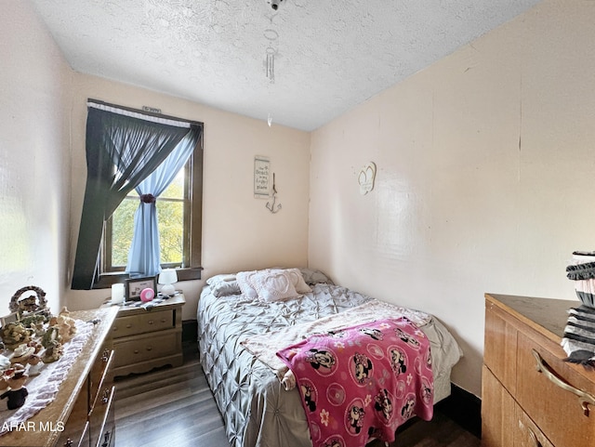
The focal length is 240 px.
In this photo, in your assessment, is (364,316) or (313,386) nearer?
(313,386)

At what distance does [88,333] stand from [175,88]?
2.29m

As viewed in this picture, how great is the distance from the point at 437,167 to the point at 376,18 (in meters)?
1.14

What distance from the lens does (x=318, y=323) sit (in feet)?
5.72

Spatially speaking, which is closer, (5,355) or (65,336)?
(5,355)

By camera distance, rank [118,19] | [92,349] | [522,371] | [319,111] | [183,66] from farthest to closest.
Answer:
[319,111], [183,66], [118,19], [92,349], [522,371]

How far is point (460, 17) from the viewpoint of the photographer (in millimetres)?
1509

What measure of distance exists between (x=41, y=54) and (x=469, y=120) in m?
2.94

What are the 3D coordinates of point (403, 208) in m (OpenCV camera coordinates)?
(0.97, -0.14, 2.17)

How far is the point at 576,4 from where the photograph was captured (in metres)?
1.27

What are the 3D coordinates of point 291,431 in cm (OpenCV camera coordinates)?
(-3, 95, 108)

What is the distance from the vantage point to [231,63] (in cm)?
197

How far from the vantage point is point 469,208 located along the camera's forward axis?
68.0 inches

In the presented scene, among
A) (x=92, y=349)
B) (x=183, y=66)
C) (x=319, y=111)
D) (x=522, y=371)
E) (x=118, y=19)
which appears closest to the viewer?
(x=522, y=371)

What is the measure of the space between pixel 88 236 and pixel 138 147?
0.96m

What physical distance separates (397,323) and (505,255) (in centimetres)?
83

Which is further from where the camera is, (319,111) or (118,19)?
(319,111)

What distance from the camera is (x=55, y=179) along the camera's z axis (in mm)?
1810

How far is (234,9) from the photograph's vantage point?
146cm

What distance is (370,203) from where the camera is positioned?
98.9 inches

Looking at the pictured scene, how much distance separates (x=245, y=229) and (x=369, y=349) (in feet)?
6.86

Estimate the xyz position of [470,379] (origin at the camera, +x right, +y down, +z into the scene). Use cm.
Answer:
(124, 112, 170)

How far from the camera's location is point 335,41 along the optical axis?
1.71 m
